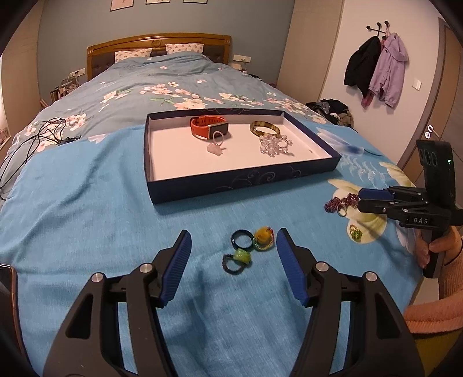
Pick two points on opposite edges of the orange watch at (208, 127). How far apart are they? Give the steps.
True span ~ 6.3 cm
Edges: (190, 127), (228, 127)
Span in pixels = 228 - 190 = 38 px
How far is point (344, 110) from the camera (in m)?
1.404
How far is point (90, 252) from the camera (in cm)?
12.0
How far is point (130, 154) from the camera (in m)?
0.231
